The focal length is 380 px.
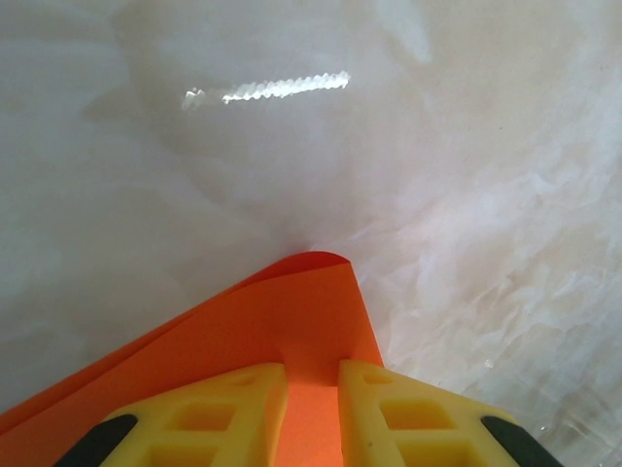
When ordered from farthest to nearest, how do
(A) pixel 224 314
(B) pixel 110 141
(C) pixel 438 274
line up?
(C) pixel 438 274 > (A) pixel 224 314 > (B) pixel 110 141

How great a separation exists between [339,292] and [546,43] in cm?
7.8

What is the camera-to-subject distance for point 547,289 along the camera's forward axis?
138 millimetres

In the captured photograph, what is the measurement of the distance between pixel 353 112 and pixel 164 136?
0.116 ft

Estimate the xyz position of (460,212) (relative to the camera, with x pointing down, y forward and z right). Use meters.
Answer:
(-0.006, 0.100, 0.041)

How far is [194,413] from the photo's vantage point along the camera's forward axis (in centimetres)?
7.1

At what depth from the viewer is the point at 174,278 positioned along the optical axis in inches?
2.76

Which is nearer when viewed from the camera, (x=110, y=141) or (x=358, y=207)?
(x=110, y=141)

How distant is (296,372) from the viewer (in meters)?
0.091

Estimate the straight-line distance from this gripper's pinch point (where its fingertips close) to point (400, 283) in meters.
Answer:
0.033

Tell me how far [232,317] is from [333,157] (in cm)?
3.8

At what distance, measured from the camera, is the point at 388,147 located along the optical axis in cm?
8.1

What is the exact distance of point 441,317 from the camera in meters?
0.113

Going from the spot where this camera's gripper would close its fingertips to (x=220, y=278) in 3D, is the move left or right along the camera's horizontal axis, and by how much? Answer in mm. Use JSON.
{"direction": "left", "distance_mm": 17}

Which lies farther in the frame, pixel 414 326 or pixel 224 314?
pixel 414 326

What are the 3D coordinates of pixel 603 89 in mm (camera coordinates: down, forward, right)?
(-42, 109, 86)

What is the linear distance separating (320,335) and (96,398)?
1.86 inches

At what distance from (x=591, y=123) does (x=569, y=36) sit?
3.1 centimetres

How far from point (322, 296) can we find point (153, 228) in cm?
3.9

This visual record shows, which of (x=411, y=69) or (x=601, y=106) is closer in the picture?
(x=411, y=69)

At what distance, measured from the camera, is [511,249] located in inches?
4.61

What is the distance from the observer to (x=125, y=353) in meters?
0.071

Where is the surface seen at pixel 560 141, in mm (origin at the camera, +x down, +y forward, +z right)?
(-27, 108, 73)

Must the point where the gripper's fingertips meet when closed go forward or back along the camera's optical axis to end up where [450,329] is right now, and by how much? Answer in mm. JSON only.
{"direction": "forward", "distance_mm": 24}

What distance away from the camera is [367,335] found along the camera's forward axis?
9.7 centimetres

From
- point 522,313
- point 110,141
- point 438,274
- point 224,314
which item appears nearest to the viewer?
point 110,141

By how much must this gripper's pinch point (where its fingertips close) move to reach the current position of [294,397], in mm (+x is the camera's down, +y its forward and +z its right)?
(5, 0, -3)
